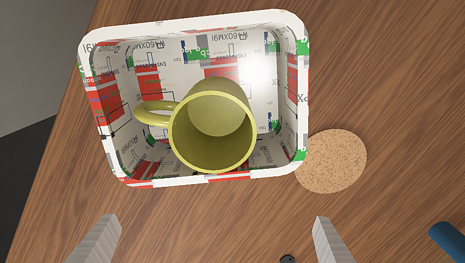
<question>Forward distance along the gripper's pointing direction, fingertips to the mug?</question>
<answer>13.9cm.</answer>
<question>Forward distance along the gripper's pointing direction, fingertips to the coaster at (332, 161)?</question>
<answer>13.3cm.</answer>
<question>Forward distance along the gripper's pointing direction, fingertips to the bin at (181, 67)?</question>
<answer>15.8cm.</answer>
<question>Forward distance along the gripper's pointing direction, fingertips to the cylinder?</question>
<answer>9.1cm.</answer>
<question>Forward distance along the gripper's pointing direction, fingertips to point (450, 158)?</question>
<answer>14.2cm.</answer>
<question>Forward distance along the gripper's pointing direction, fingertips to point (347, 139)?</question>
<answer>14.1cm.</answer>
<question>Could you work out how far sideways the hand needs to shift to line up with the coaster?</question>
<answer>Right 12.4cm.</answer>
